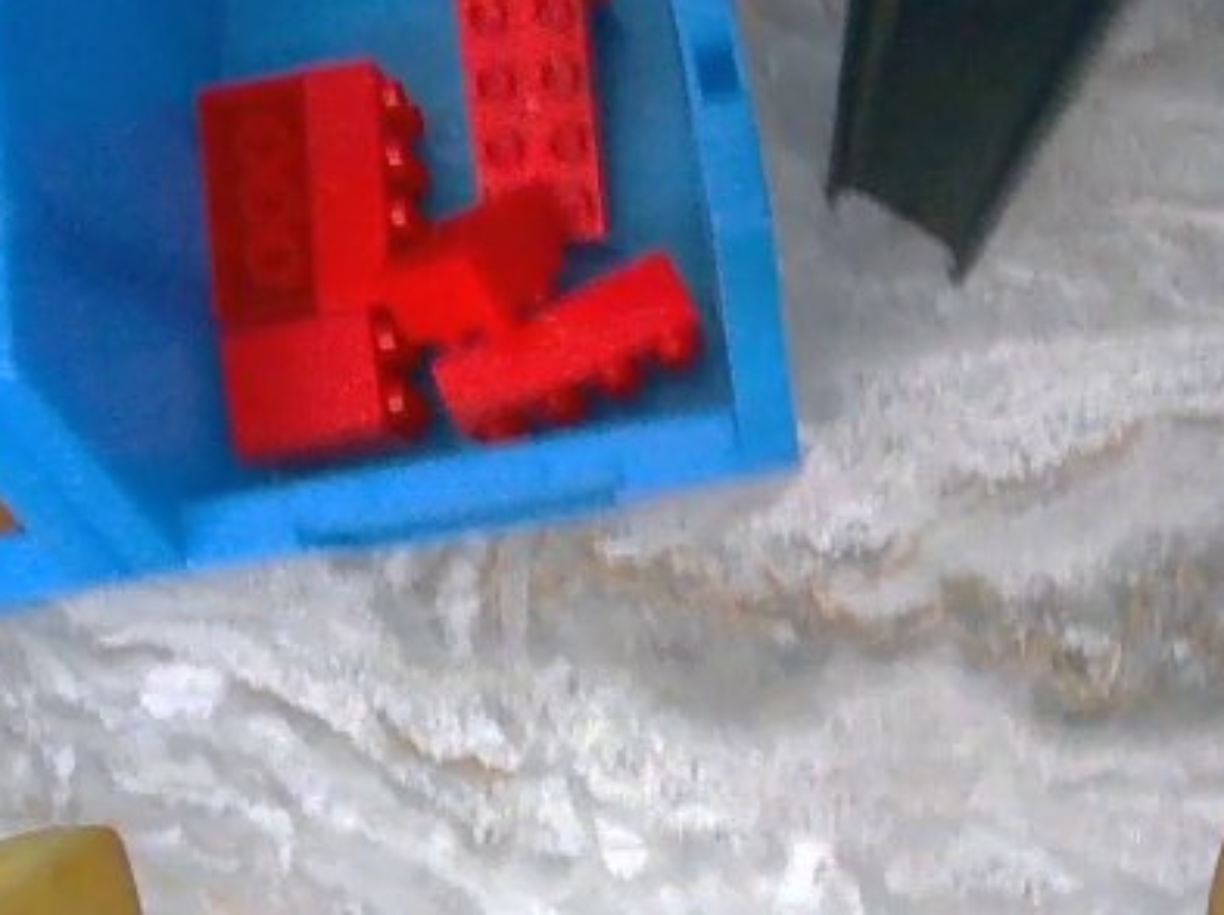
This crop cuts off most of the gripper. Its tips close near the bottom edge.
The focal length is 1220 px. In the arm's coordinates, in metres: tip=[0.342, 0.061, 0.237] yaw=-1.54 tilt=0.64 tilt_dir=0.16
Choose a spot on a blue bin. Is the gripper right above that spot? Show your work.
Blue bin: at (714, 141)
Where the gripper would land: (758, 724)
Offset right in the image ≈ -0.002 m
Offset up in the image ≈ 0.106 m
Image right, in the arm's axes = (cos(yaw), sin(yaw)) = (cos(-1.54), sin(-1.54)) = (0.031, -1.000)
Image up, in the arm's axes = (-sin(yaw), cos(yaw)) = (1.000, 0.031)
Move = offset right × image right + offset up × image up = -0.002 × (0.031, -1.000) + 0.106 × (1.000, 0.031) = (0.106, 0.005) m
Goal = tip + move = (0.342, 0.061) + (0.106, 0.005) = (0.448, 0.066) m
Length of the move = √(0.106² + 0.005²) = 0.106 m
Lined up (within 0.02 m)? 0.106 ≥ 0.02, so no
